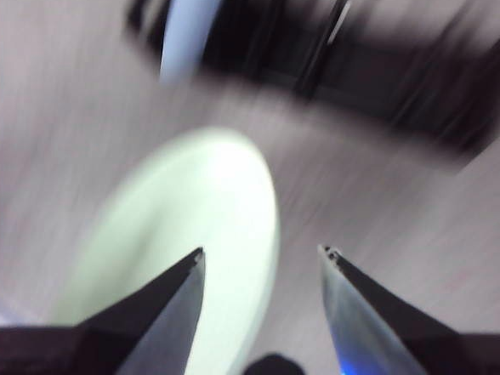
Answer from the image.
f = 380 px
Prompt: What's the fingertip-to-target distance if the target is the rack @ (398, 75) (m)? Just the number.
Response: 0.362

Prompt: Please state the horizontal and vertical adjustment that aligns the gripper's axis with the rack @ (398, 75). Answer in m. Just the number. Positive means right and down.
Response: 0.146, -0.029

